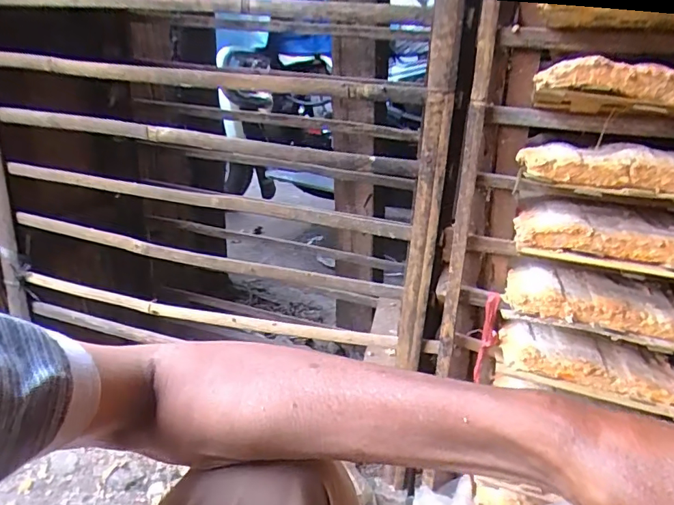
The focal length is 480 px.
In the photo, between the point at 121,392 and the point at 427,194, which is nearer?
the point at 121,392

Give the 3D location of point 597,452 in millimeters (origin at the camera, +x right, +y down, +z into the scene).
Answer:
(115, 89, 211)

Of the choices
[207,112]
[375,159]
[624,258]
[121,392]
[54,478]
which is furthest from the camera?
[207,112]

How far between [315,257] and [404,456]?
897 millimetres

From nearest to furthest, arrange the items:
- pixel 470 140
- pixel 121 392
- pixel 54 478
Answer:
pixel 121 392
pixel 470 140
pixel 54 478

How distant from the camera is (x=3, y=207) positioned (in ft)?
3.148

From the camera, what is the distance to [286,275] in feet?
2.574

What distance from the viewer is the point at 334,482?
304 millimetres

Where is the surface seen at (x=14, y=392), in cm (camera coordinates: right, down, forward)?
(-15.8, 6.9, 24.2)

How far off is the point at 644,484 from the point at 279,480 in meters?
0.188

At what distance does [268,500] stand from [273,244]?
0.902 meters

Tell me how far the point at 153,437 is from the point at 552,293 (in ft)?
1.524

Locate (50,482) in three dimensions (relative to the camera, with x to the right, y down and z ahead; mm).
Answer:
(-546, 439, 935)

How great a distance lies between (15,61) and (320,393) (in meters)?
0.866

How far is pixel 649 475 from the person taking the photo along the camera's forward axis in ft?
0.647

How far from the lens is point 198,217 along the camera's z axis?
1.198m

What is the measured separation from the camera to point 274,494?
0.929 feet

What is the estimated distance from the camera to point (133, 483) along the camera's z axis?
933 mm

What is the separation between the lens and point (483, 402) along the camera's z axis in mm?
243

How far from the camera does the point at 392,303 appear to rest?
1.058 m

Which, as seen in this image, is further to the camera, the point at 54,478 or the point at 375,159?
the point at 54,478

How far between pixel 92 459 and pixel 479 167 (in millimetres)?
919

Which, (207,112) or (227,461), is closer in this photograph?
(227,461)
